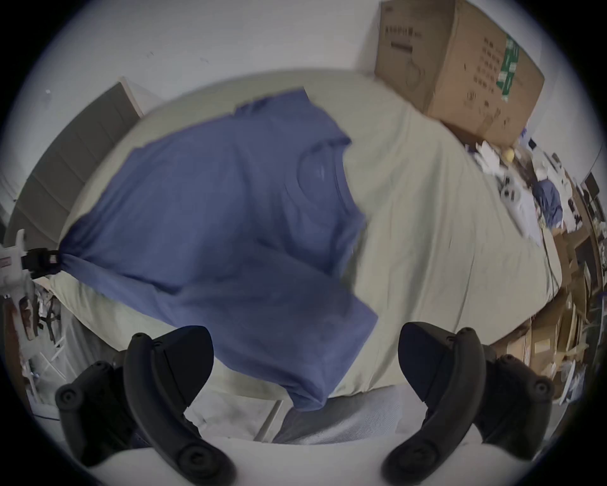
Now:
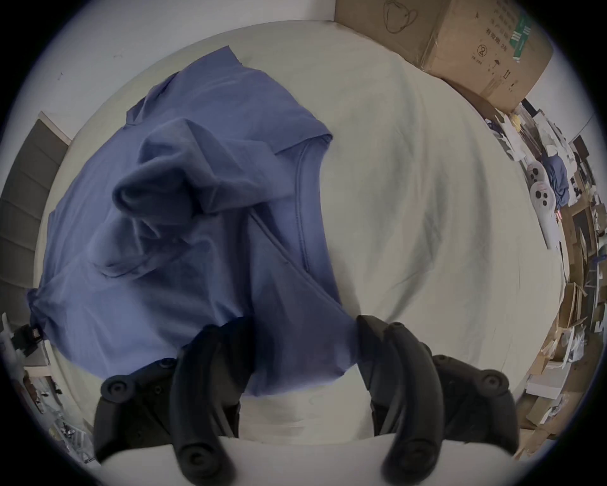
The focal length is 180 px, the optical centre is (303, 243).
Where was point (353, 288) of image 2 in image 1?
[352, 180]
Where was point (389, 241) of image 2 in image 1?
[370, 171]
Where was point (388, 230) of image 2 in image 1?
[370, 167]
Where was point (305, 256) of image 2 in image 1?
[334, 170]
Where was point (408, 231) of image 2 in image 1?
[380, 170]
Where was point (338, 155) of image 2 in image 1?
[353, 143]
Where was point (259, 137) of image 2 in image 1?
[320, 133]
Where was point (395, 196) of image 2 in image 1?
[375, 159]
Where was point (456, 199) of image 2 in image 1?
[411, 167]
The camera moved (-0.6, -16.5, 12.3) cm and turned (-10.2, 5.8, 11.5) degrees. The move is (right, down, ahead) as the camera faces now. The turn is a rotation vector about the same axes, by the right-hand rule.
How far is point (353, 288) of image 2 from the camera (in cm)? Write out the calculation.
Same point in image 1: (352, 180)
Lens distortion: small
Corrected for the turn = (352, 180) rotated by (10.2, -5.8, -11.5) degrees = (319, 135)
Disparity in y = 135 − 288 = -153 px
Pixels from centre = 135 − 243 = -108 px
Depth = (focal length × move down − pixels from centre × move ahead) / disparity = (180 × (-16.5) − (-108) × 12.3) / (-153) = (-2970 − (-1328.4)) / (-153) = -1641.6 / (-153) = 10.7 cm
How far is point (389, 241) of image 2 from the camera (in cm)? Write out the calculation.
Same point in image 1: (370, 171)
Lens distortion: too large to triangulate
Depth by eye ≈ 10.6 cm
